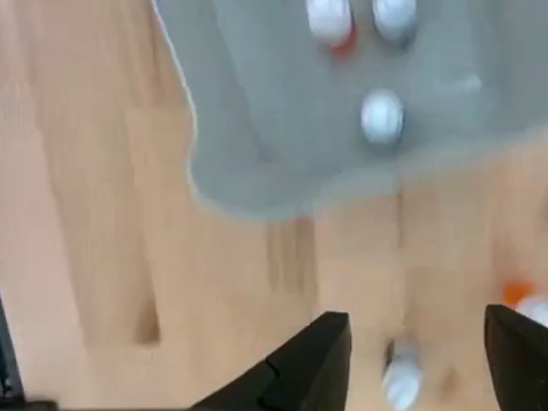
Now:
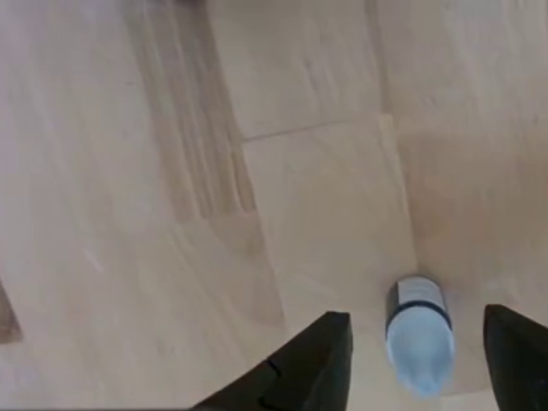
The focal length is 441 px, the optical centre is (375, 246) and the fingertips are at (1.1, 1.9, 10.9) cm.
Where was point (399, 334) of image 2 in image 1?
[392, 374]
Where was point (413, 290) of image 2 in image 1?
[402, 347]
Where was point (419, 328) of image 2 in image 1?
[404, 371]
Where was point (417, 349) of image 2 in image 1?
[402, 382]
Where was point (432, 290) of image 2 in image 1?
[413, 348]
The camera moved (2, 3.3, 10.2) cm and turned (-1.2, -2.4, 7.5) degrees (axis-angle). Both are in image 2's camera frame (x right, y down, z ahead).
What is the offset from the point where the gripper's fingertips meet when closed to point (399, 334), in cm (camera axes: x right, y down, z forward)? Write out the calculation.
In image 1: (392, 374)
Lens distortion: small, but the parallax is too slight for a reliable depth
Depth ≈ 11.6 cm
Right of the camera = (x − centre x) × depth / focal length = (399 − 375) × 11.6 / 441 = 0.6 cm
Down from the camera = (y − centre y) × depth / focal length = (334 − 246) × 11.6 / 441 = 2.3 cm
Offset = (right, down, depth) − fingertips = (0.6, 2.3, 11.6) − (1.1, 1.9, 10.9) = (-0.5, 0.4, 0.7) cm
If I closed now, would that point be between the fingertips? yes
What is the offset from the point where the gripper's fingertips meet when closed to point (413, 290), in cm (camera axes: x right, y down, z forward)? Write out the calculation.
In image 1: (402, 347)
Lens distortion: small
With the camera's turn undone = (402, 347) rotated by (1.2, 2.4, -7.5) degrees = (433, 332)
Shift in y = 332 − 290 = 42 px
Pixels from centre = 332 − 246 = 86 px
Depth = (focal length × move down − pixels from centre × move ahead) / shift = (441 × 3.3 − 86 × 10.2) / 42 = (1455.3 − 877.2) / 42 = 578.1 / 42 = 13.8 cm
Right of the camera = (x − centre x) × depth / focal length = (413 − 375) × 13.8 / 441 = 1.2 cm
Down from the camera = (y − centre y) × depth / focal length = (290 − 246) × 13.8 / 441 = 1.4 cm
Offset = (right, down, depth) − fingertips = (1.2, 1.4, 13.8) − (1.1, 1.9, 10.9) = (0.1, -0.5, 2.9) cm
If I closed now, would that point be between the fingertips? no
